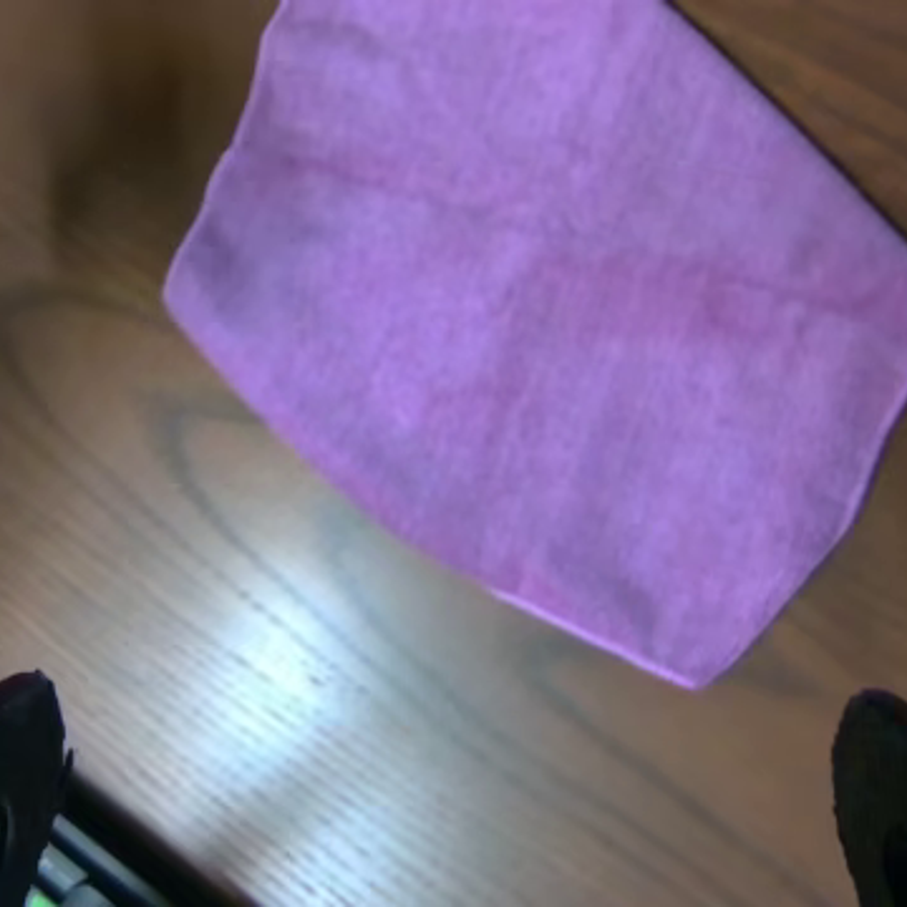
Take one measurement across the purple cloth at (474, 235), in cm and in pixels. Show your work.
Physical size ≈ 30.3 cm
Edge pixels: (251, 100), (870, 474)
Size in the image = √((870 - 251)² + (474 - 100)²) = 723 px
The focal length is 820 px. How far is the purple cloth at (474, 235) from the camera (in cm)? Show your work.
Depth = focal length · physical size / size in the image = 820 · 30.3 / 723 = 34.4 cm
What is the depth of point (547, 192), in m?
0.33
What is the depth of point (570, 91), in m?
0.33
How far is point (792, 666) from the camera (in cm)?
30.0
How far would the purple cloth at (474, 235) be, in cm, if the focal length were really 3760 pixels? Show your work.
Depth = focal length · physical size / size in the image = 3760 · 30.3 / 723 = 157.6 cm
